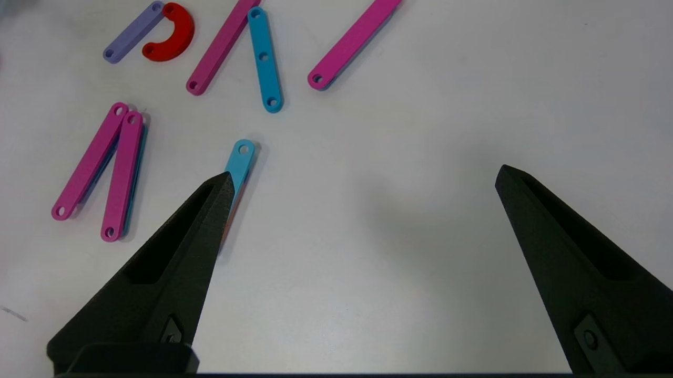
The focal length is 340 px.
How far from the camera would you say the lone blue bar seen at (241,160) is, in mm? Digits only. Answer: 309
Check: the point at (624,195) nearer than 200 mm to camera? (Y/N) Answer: N
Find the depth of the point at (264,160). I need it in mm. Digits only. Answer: 320
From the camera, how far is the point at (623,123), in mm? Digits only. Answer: 281
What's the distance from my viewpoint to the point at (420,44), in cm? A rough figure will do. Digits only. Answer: 32
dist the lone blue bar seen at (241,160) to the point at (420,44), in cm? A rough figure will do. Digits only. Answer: 20
